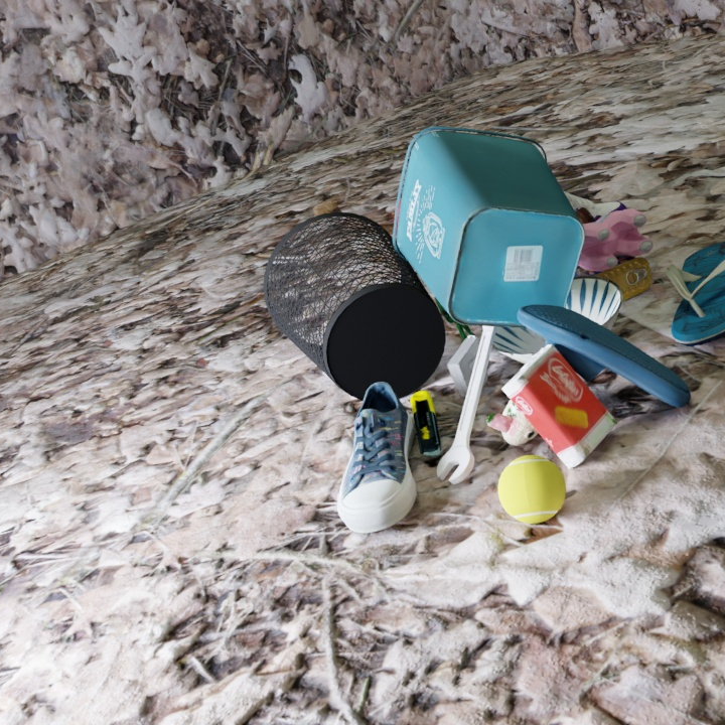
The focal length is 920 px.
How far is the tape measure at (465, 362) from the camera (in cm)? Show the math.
Edge pixels: (474, 335), (457, 393)
True size parallel to the image plane ≈ 7.7 cm
Apparent size = √((474 - 457)² + (393 - 335)²) = 60 px
Distance = focal length × true size / apparent size = 920 × 7.7 / 60 = 118.1 cm
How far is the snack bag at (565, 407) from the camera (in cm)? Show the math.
Edge pixels: (524, 363), (597, 447)
True size parallel to the image plane ≈ 11.6 cm
Apparent size = √((597 - 524)² + (447 - 363)²) = 111 px
Distance = focal length × true size / apparent size = 920 × 11.6 / 111 = 96.1 cm
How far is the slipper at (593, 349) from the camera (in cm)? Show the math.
Edge pixels: (522, 307), (679, 407)
True size parallel to the image plane ≈ 20.5 cm
Apparent size = √((679 - 522)² + (407 - 307)²) = 186 px
Distance = focal length × true size / apparent size = 920 × 20.5 / 186 = 101.4 cm
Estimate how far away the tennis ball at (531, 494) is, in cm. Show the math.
Edge pixels: (532, 455), (532, 524)
True size parallel to the image plane ≈ 6.7 cm
Apparent size = 524 - 455 = 69 px
Distance = focal length × true size / apparent size = 920 × 6.7 / 69 = 89.3 cm
